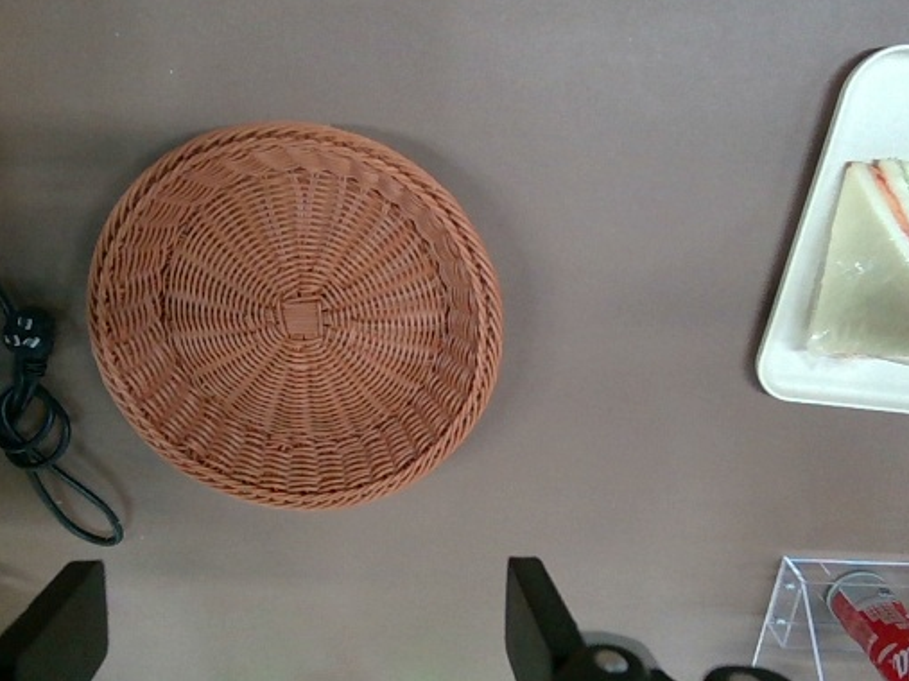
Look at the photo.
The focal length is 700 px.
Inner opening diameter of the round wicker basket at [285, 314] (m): 0.272 metres
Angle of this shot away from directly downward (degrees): 23 degrees
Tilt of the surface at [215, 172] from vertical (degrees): 38 degrees
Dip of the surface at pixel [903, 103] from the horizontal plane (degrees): 1 degree
